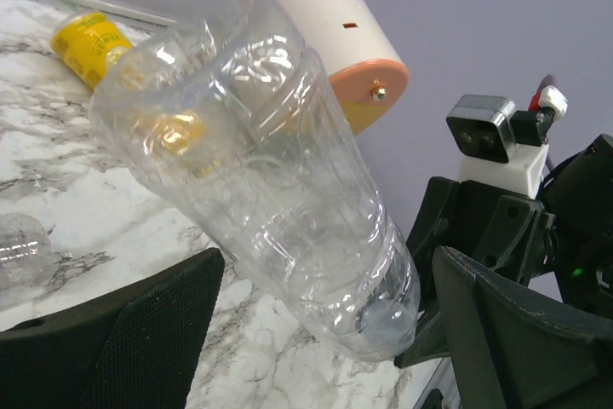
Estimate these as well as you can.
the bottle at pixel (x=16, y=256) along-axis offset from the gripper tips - 0.064 m
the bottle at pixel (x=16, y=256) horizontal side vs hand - left
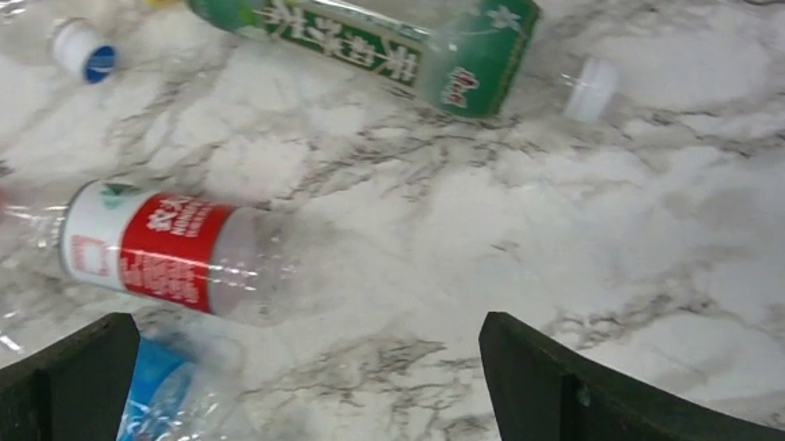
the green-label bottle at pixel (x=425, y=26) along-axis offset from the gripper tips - 0.168 m
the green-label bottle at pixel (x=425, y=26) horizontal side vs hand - right
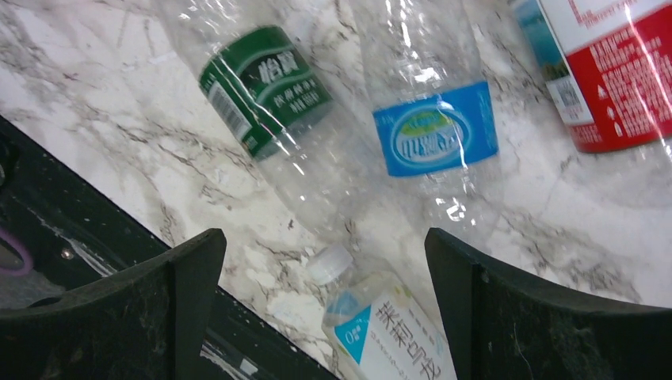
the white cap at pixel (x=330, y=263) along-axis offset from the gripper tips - 0.028 m
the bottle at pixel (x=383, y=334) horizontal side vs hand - right
